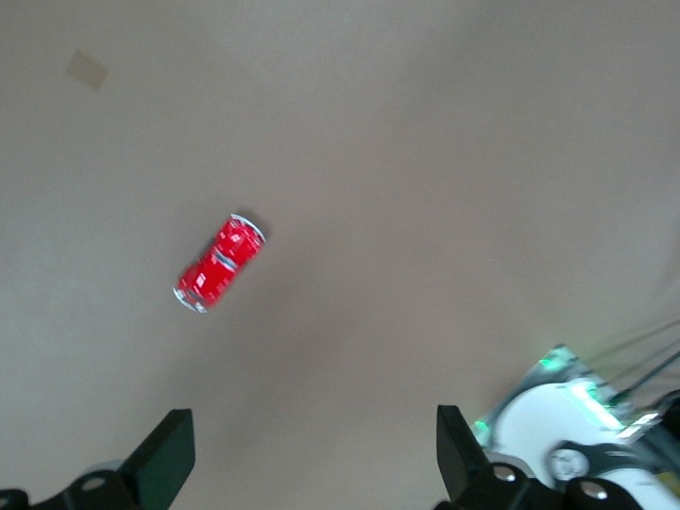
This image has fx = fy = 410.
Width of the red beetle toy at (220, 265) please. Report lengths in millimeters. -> ~40 millimeters
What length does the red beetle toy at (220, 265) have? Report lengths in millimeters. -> ~117 millimeters
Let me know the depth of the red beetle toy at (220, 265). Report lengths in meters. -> ~0.423 meters
